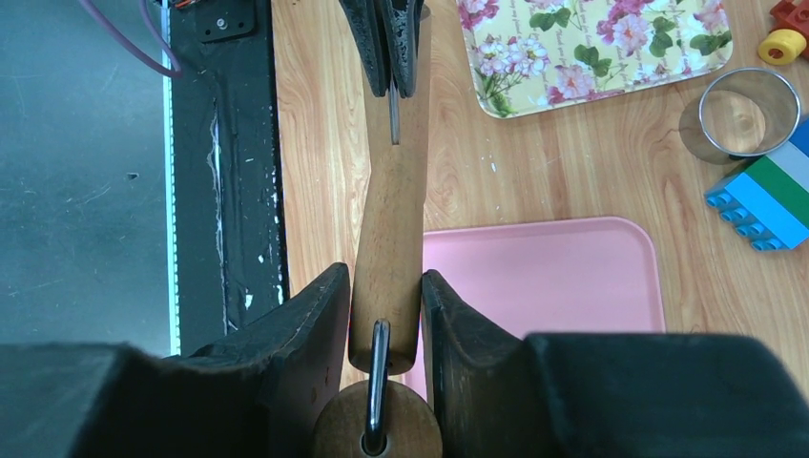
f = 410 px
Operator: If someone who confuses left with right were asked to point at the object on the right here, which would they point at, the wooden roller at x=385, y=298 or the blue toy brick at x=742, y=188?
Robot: The wooden roller.
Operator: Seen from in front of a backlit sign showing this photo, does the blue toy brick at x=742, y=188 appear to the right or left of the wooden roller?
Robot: Right.
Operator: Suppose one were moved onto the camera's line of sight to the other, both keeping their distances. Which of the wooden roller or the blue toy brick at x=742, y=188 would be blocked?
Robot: The blue toy brick.
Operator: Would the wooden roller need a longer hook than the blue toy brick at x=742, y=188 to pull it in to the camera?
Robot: No.
